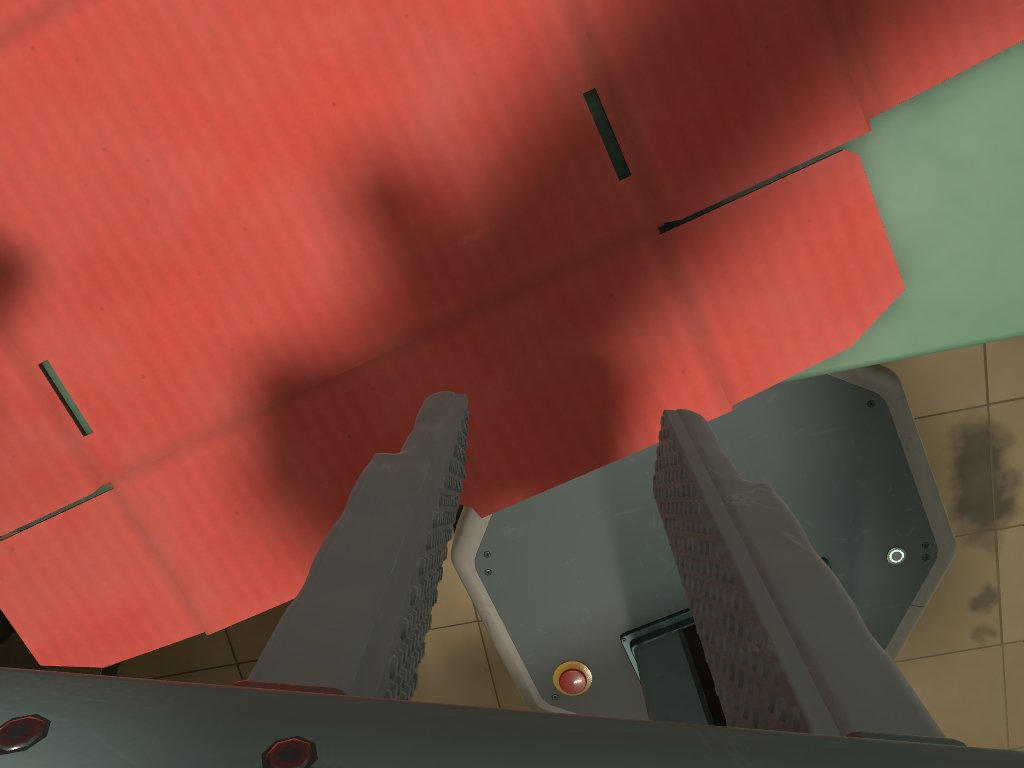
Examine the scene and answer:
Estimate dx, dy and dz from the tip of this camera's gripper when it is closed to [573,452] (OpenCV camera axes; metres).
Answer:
(0.011, 0.011, 0.100)

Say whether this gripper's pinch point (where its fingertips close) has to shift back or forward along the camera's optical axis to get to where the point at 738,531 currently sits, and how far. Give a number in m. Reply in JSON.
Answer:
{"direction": "back", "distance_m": 0.069}

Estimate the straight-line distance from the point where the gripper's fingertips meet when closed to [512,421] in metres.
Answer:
0.098

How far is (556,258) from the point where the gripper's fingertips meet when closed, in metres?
0.102

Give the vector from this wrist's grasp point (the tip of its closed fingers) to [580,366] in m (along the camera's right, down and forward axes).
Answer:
(0.013, -0.023, 0.091)

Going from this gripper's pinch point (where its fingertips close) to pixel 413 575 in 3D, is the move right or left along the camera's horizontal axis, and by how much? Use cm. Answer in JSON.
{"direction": "left", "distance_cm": 2.8}

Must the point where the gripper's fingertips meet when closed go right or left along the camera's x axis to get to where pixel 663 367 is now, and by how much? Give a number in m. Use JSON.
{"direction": "right", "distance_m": 0.045}

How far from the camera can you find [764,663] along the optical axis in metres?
0.108

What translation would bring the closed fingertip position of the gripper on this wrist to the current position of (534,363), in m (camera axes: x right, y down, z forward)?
(-0.005, -0.024, 0.091)

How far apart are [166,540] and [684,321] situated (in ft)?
0.751

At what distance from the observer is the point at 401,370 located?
30.0cm

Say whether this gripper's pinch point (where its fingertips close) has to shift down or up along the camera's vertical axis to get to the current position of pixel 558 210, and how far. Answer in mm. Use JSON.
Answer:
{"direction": "up", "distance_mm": 80}

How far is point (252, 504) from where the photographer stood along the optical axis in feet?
1.036

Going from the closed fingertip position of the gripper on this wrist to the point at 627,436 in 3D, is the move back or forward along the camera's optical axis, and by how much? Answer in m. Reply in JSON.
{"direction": "forward", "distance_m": 0.097}

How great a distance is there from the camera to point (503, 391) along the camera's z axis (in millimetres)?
301

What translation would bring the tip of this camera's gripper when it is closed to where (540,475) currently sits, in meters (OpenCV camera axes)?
(-0.002, 0.021, 0.102)

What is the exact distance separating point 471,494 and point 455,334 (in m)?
0.066

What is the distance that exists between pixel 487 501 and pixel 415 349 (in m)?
0.069

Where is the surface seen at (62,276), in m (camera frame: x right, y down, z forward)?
(-0.171, -0.041, 0.293)

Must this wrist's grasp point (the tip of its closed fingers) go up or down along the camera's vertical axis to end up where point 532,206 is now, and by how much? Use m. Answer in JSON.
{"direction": "up", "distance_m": 0.081}
